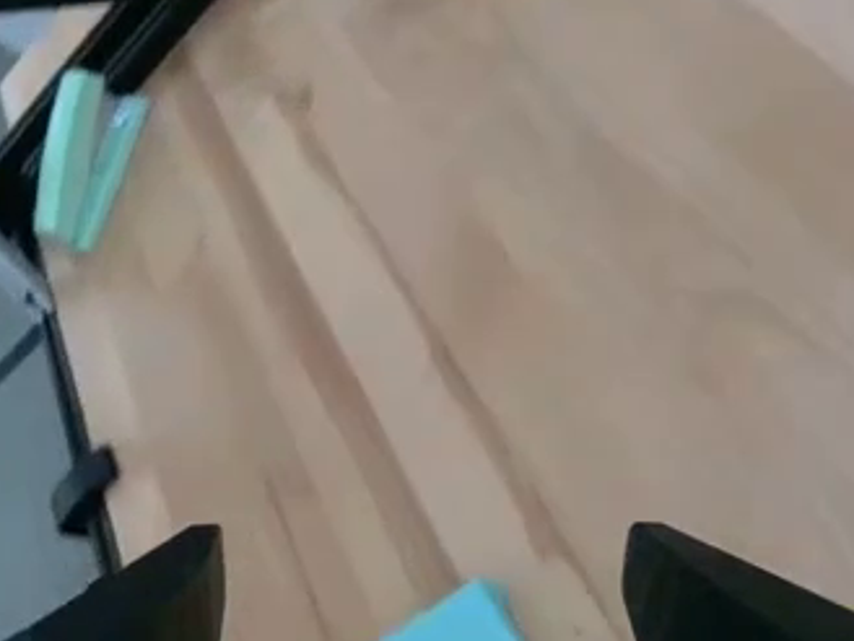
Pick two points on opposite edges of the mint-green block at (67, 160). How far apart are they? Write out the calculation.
True size ≈ 11.3 cm
Opposite edges: (52, 237), (85, 71)
Size in pixels = √((85 - 52)² + (237 - 71)²) = 169 px
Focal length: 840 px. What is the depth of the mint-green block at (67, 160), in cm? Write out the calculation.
Depth = focal length × true size / size in pixels = 840 × 11.3 / 169 = 56.2 cm
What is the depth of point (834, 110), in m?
0.314
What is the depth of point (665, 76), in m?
0.360
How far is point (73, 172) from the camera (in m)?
0.577
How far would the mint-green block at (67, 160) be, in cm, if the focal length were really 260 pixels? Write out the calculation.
Depth = focal length × true size / size in pixels = 260 × 11.3 / 169 = 17.4 cm
